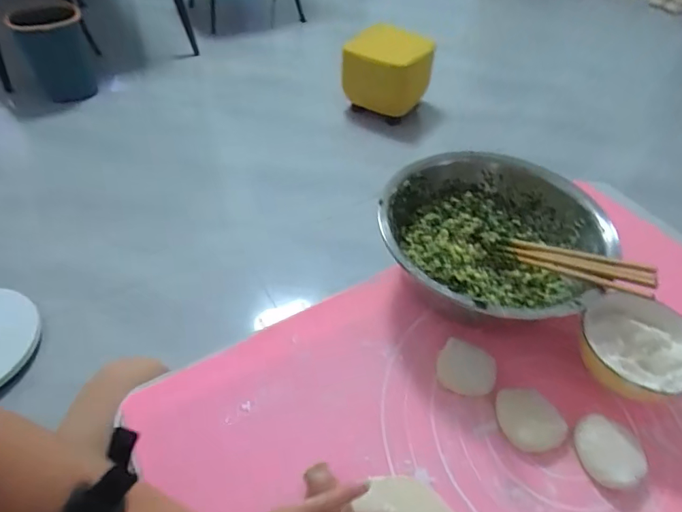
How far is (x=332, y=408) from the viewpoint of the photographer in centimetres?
47.1

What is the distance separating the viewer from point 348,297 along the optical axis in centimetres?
56.8

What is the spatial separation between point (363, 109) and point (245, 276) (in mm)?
725

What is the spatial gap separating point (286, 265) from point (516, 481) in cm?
98.1

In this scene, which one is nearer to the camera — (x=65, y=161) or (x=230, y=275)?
(x=230, y=275)

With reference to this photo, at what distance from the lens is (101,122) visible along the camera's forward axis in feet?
5.009

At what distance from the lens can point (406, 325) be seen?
53.4 cm

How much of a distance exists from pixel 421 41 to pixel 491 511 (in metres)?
1.318

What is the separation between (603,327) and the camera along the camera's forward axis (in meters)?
0.479

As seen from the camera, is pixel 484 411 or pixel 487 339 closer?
pixel 484 411

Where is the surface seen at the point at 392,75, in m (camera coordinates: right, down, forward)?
(0.157, -0.551, 1.428)

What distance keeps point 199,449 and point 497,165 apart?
491 mm

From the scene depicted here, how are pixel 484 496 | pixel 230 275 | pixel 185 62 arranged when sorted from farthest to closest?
1. pixel 185 62
2. pixel 230 275
3. pixel 484 496

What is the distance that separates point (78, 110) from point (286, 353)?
4.647 feet

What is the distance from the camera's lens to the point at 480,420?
1.519 feet

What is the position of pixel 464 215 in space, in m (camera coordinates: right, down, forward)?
(0.163, -0.054, 0.620)

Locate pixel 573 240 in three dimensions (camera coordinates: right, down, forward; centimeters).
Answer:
(28.7, -1.9, 57.9)

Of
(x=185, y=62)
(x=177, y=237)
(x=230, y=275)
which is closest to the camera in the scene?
(x=230, y=275)

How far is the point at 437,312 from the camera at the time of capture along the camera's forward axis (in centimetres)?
54.5

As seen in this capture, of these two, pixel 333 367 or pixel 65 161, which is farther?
pixel 65 161

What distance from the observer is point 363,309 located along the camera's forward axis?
21.50 inches

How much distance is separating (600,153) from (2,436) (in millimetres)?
1937

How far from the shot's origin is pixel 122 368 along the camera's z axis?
0.517 m
